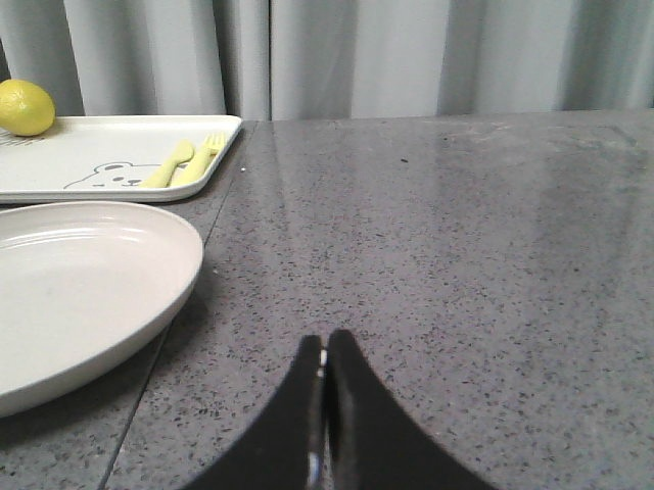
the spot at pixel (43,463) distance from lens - 196 millimetres.
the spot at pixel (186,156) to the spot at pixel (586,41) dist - 545 millimetres.
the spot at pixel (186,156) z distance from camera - 523 millimetres.
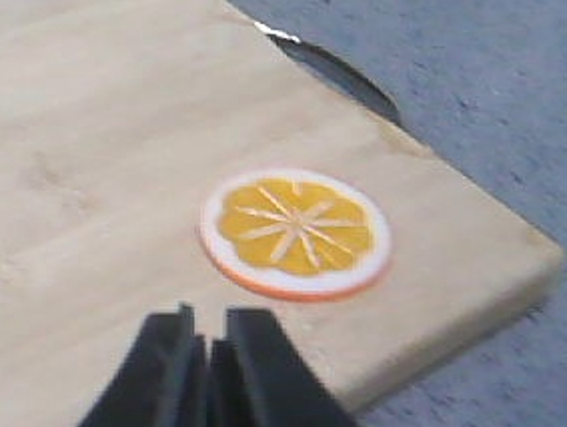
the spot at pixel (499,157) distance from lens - 370 millimetres.
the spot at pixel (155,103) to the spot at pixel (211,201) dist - 61 millimetres.
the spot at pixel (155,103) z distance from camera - 351 millimetres.
